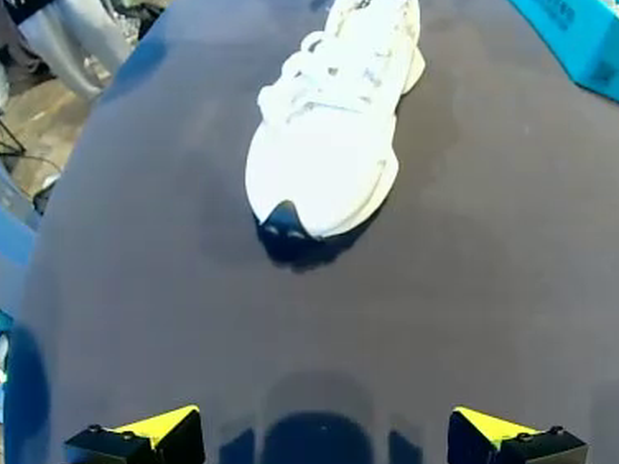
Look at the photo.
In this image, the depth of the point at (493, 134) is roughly 302 millimeters.
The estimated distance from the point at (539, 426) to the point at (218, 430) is 222 millimeters.
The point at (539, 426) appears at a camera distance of 173 millimeters.
